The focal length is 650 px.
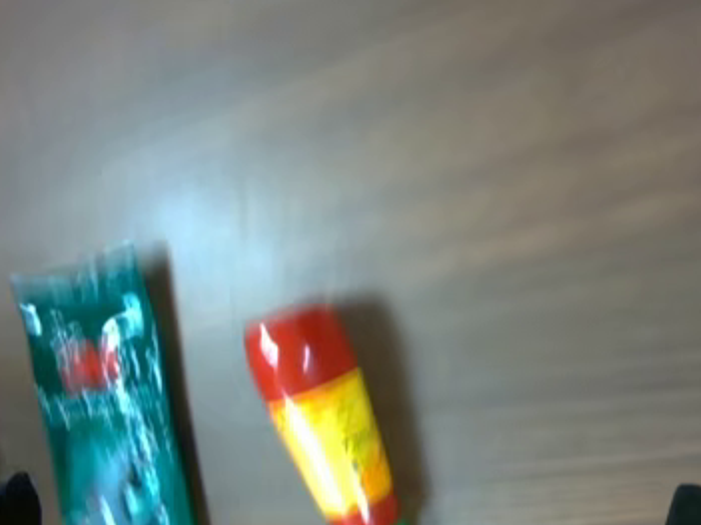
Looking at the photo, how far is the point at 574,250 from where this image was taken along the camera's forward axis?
14.11 inches

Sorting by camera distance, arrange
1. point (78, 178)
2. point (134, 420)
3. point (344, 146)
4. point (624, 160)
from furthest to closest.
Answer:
1. point (78, 178)
2. point (134, 420)
3. point (344, 146)
4. point (624, 160)

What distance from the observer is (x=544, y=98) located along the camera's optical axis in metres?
0.364

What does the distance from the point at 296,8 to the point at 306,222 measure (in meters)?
0.140

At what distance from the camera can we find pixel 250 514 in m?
0.452

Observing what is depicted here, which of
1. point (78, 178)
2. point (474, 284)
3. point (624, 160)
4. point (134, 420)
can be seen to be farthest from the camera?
point (78, 178)

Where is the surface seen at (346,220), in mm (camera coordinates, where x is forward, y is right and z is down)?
(417, -2, -27)

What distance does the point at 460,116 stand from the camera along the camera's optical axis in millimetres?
384

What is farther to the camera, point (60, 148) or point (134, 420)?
point (60, 148)

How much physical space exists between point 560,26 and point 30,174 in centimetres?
42.2

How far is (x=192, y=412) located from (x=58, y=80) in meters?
0.284

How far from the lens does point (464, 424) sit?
387 mm

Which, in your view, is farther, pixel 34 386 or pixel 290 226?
pixel 34 386

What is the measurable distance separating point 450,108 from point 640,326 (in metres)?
0.163

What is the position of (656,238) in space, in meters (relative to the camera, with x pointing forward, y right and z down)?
(0.341, 0.162, -0.013)

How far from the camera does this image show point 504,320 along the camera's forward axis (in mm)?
376

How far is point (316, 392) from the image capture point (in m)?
0.367

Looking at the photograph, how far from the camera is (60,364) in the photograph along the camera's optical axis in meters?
0.503

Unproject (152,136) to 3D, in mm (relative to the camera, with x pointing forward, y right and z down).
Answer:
(480, -146, -93)

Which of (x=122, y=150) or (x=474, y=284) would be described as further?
(x=122, y=150)

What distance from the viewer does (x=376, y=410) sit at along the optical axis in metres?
0.410

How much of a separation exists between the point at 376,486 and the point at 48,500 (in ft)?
1.057

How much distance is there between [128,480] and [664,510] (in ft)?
1.180
